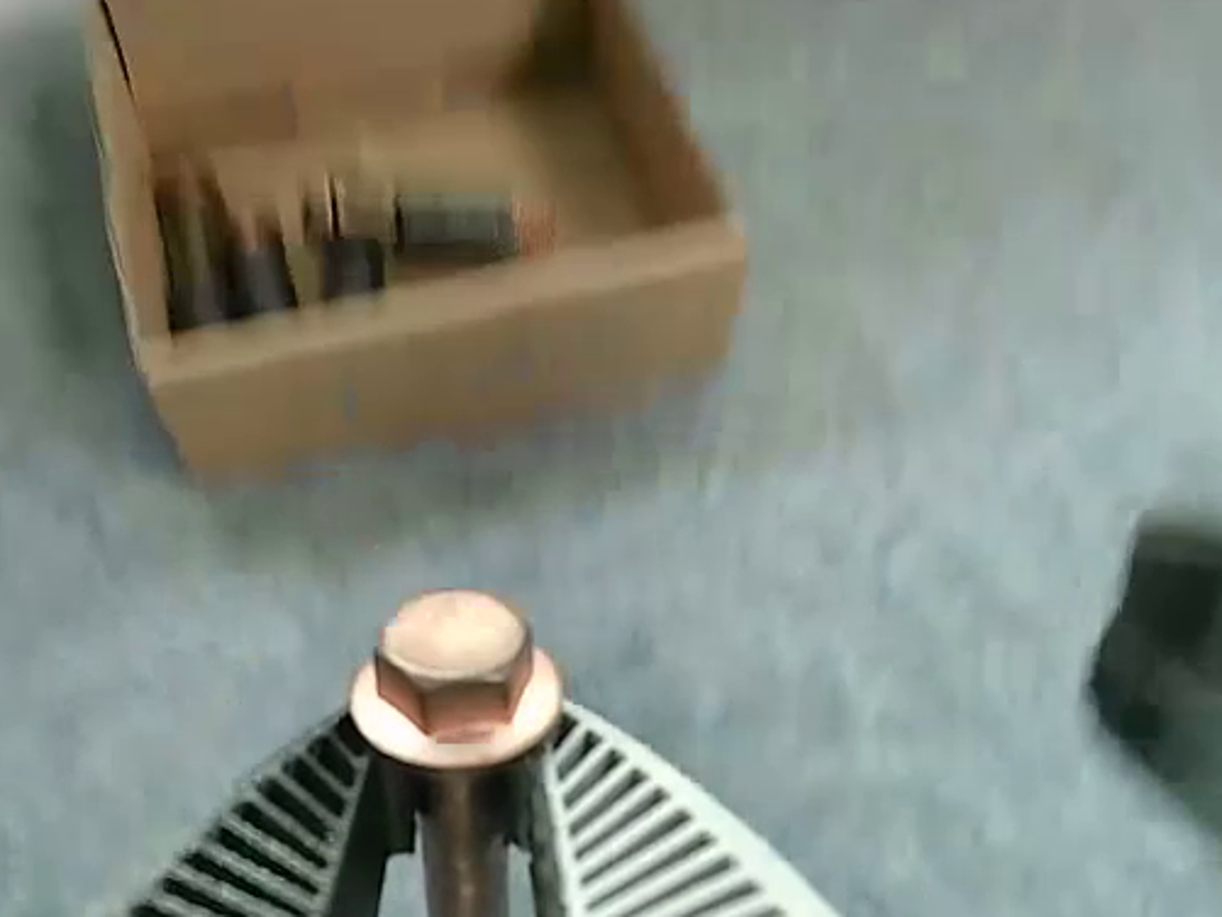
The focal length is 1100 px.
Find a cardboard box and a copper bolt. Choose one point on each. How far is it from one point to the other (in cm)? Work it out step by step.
Cardboard box: at (464, 74), depth ≈ 36.7 cm
Copper bolt: at (454, 696), depth ≈ 10.6 cm
Gap across the image ≈ 17.1 cm
Depth gap = 36.7 - 10.6 = 26.1 cm
Distance = √(gap across the image² + depth gap²) = √(17.1² + 26.1²) = 31.2 cm
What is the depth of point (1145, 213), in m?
0.351
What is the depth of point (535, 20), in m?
0.360
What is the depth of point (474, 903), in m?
0.121
